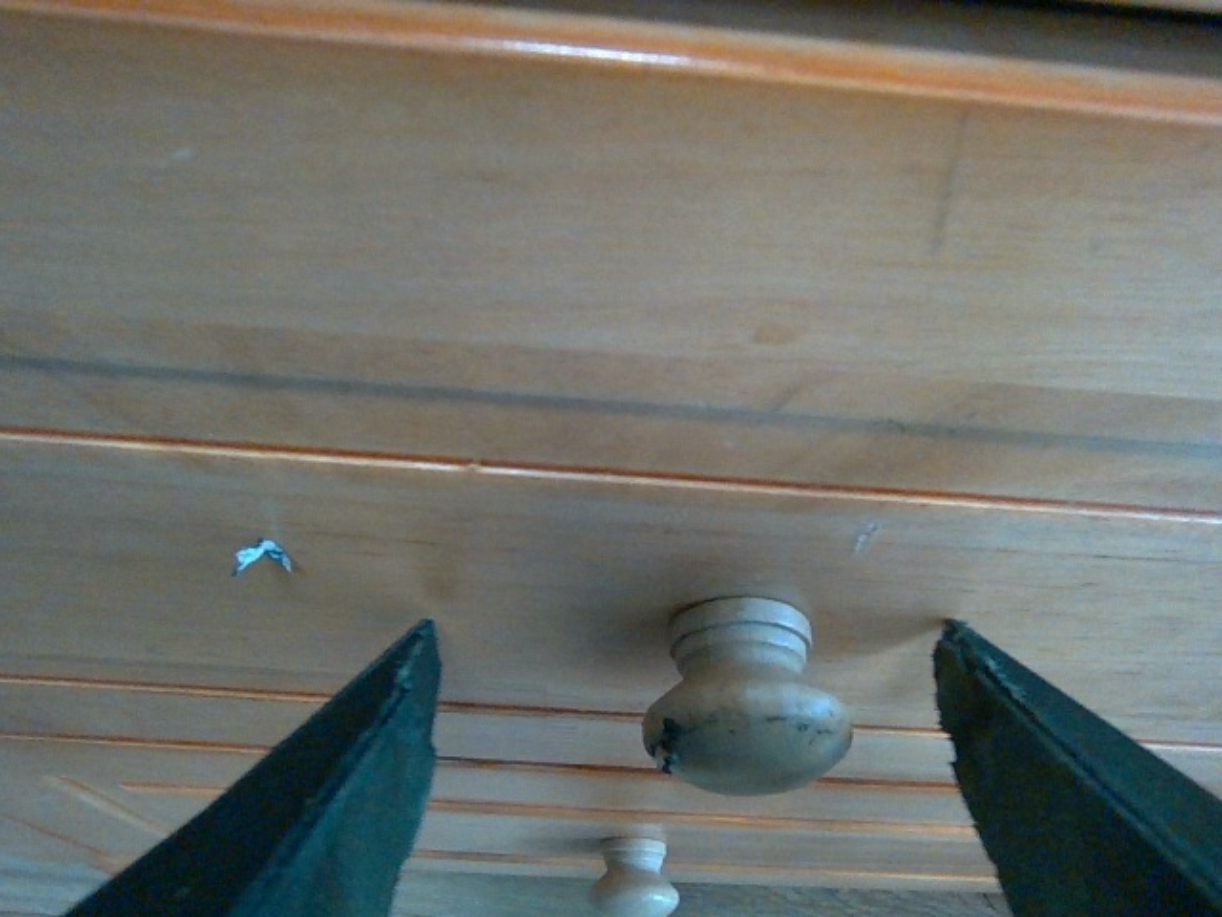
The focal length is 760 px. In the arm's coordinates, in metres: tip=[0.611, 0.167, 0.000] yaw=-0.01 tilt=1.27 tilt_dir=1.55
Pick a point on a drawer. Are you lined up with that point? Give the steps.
Drawer: pixel (499, 575)
Where the gripper would land if it went straight down: (672, 637)
Error right in the picture ≈ -0.022 m
Error up in the picture ≈ 0.000 m
Picture right, in the arm's axes = (cos(yaw), sin(yaw)) = (cos(-0.01), sin(-0.01)) = (1.000, -0.010)
Picture up, in the arm's axes = (-sin(yaw), cos(yaw)) = (0.010, 1.000)
Move = error right × picture right + error up × picture up = -0.022 × (1.000, -0.010) + 0.000 × (0.010, 1.000) = (-0.022, 0.000) m
New position = tip + move = (0.611, 0.167) + (-0.022, 0.000) = (0.589, 0.167) m
Distance to move = √((-0.022)² + 0.000²) = 0.022 m
Lined up (within 0.02 m)? 0.022 ≥ 0.02, so no
